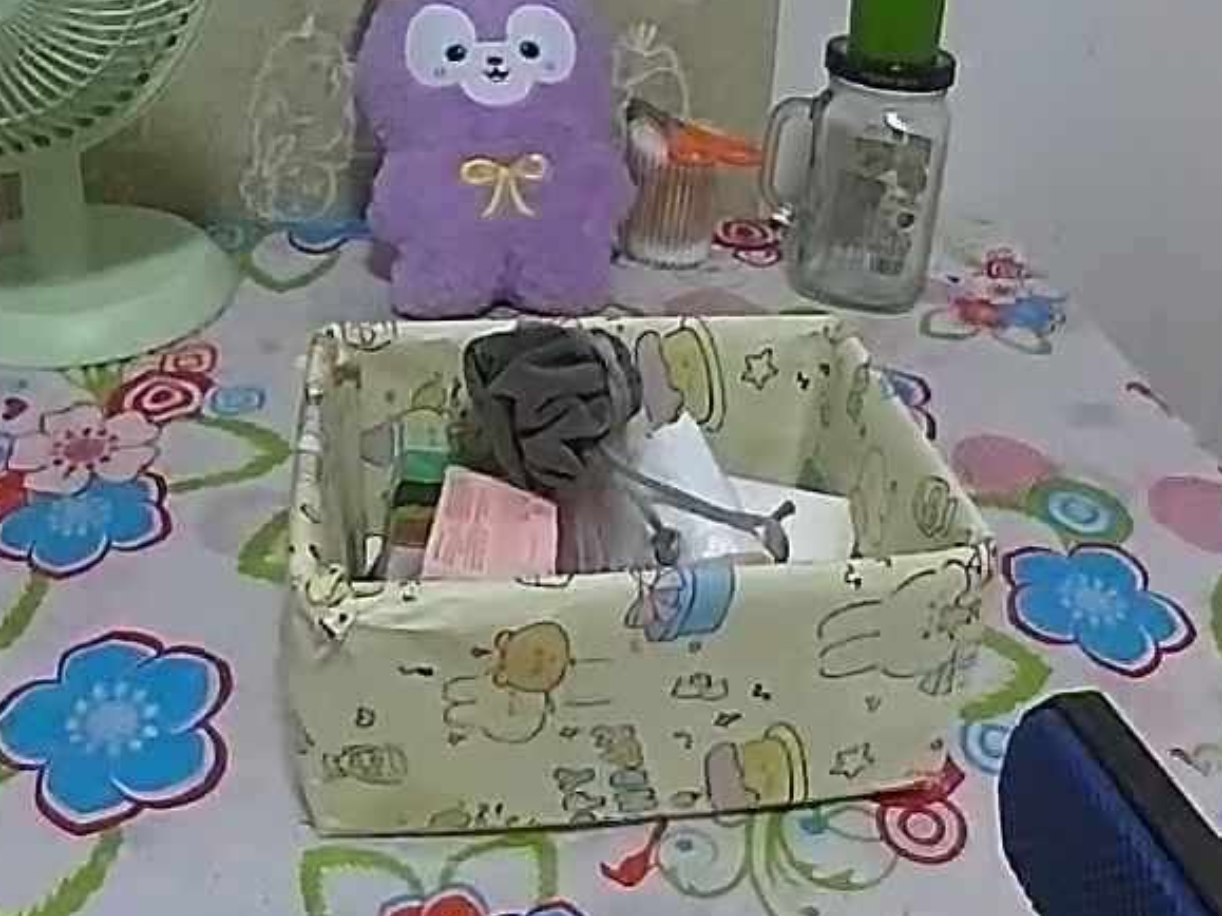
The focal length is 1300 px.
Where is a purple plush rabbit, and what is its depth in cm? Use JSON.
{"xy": [492, 119], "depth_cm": 66.4}
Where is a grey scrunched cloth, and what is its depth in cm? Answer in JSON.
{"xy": [545, 399], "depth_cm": 41.1}
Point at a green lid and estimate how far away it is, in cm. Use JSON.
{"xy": [895, 15], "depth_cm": 63.4}
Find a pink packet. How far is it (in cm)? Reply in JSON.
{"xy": [492, 522], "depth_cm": 40.0}
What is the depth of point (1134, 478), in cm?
54.2
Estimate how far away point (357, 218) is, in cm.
80.5
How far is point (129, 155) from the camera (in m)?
0.78
